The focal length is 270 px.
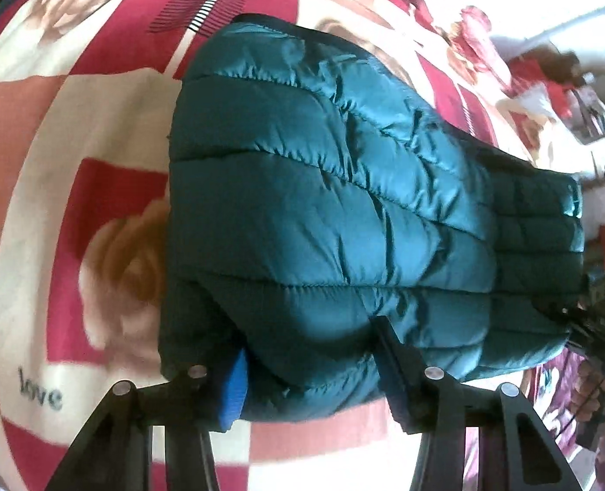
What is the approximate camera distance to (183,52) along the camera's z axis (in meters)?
0.206

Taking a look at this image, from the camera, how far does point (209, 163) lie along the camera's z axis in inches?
4.02

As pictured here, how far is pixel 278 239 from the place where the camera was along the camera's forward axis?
9.3 cm

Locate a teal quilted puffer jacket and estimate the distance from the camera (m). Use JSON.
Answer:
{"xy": [318, 218], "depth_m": 0.102}

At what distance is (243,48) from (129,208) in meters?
0.144

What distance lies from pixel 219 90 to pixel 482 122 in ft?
1.922

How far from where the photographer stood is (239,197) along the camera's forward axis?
95mm

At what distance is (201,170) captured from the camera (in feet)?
0.338

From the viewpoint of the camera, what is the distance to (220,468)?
0.542 feet

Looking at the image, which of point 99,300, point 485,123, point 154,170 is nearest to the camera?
point 99,300

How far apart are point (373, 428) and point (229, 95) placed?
312 millimetres

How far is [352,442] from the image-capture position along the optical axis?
220 millimetres

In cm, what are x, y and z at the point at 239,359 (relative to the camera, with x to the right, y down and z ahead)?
(-2.2, 3.9, 8.5)

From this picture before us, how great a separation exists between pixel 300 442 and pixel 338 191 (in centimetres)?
22.3

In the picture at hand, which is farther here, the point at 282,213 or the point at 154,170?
the point at 154,170

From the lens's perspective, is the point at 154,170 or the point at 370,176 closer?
the point at 370,176

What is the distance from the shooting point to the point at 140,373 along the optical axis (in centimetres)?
15.9

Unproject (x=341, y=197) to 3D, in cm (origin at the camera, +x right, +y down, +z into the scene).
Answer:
(1.6, -2.0, 11.1)
